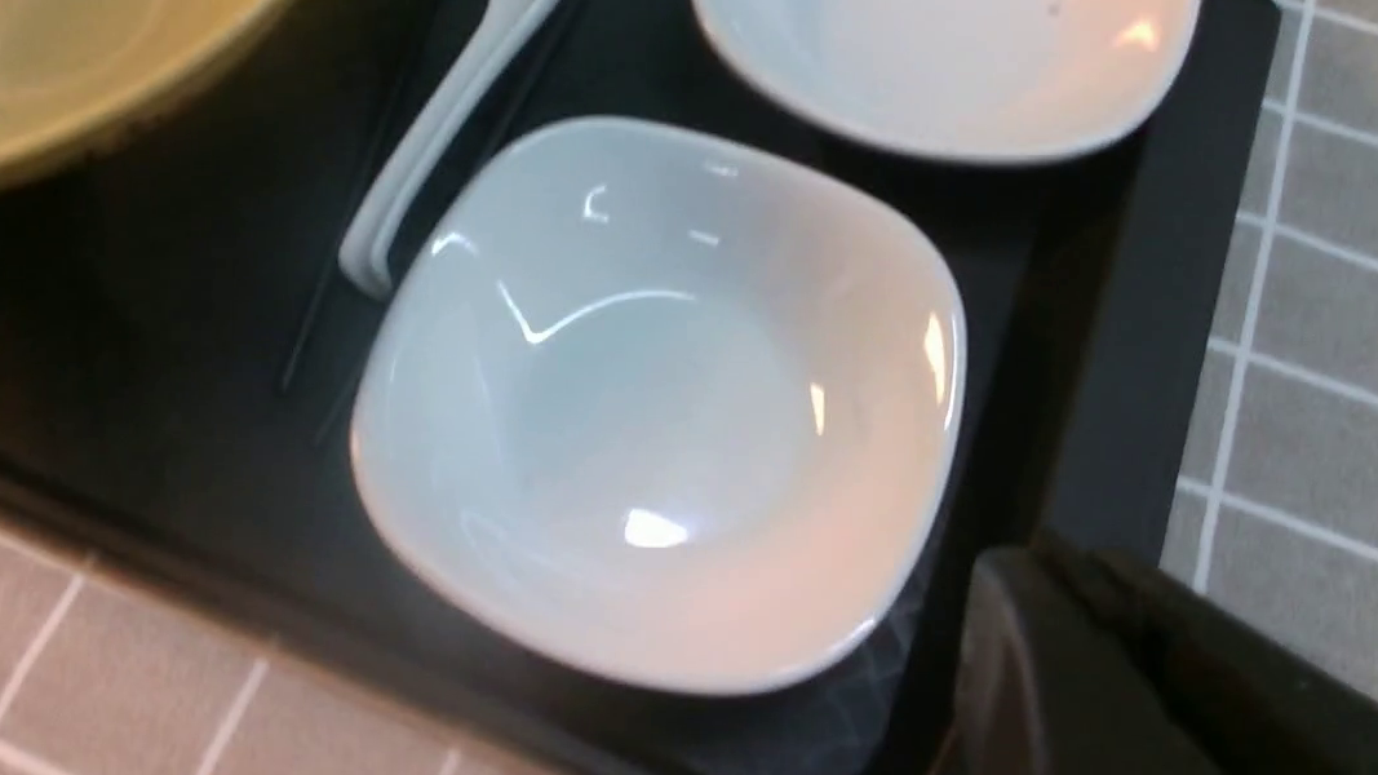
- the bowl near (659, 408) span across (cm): 13.1
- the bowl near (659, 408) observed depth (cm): 29.4
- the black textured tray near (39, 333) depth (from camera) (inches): 11.9
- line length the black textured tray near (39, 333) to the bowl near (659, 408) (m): 0.160
